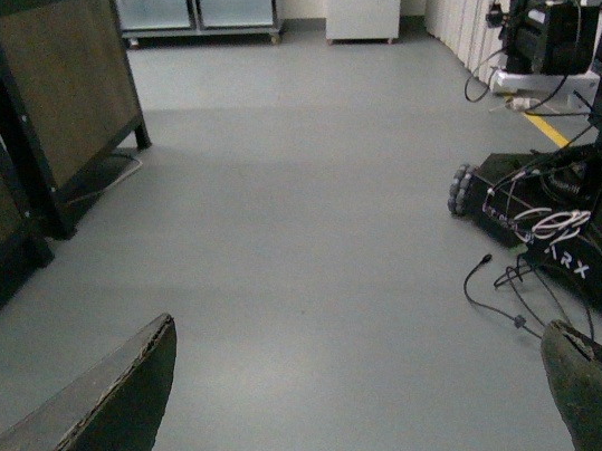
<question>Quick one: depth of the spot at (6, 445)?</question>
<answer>6.5 centimetres.</answer>
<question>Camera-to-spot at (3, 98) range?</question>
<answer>110.6 centimetres.</answer>
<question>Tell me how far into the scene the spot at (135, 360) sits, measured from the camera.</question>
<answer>8.2 centimetres.</answer>
